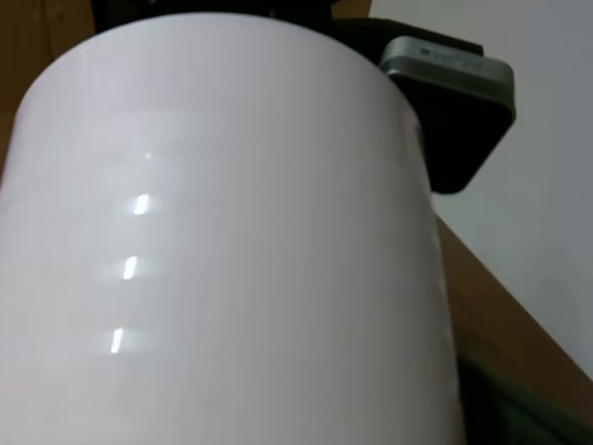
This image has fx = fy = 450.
Question: Estimate depth: the spot at [573, 55].
Answer: About 20.4in

Question: From where this photo was taken, how far away is the spot at [320, 280]?
Answer: About 2.4in

Question: How much farther from the viewer is the spot at [448, 77] than the spot at [114, 146]?
Answer: About 3.2in

Question: The spot at [570, 225] or the spot at [321, 256], farther from camera?
Answer: The spot at [570, 225]

Question: the spot at [235, 85] further than 6in from cam
Yes or no?
Answer: No

Question: How long would a straight line from the spot at [235, 85] to the spot at [573, 55] be?
Answer: About 22.2in

